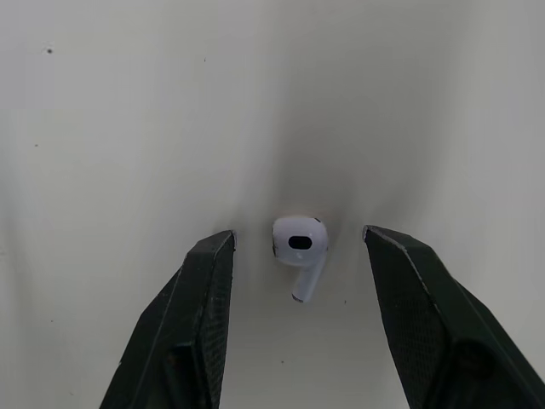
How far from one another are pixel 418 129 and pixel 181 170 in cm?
7.0

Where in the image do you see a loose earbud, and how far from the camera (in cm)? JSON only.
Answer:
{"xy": [301, 245], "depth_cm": 10.0}

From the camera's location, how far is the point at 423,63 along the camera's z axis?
89mm

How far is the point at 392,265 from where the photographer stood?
81 millimetres

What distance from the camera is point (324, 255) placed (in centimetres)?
10.3

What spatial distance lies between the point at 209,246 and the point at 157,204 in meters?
0.028

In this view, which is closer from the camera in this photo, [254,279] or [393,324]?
[393,324]

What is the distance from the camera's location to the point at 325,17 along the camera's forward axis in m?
0.085

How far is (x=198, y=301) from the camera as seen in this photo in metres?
0.066

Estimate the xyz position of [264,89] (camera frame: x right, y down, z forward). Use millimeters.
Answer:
(-2, -32, 91)

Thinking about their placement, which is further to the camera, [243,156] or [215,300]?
[243,156]

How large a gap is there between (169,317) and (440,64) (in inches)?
3.61

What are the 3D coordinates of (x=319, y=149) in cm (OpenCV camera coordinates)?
(1.3, -1.6, 9.6)

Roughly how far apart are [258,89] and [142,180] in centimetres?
4.3

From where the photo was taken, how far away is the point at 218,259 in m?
0.079

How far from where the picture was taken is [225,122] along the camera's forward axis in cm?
9.4

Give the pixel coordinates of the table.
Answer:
(128, 102)

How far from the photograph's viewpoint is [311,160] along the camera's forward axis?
0.320ft
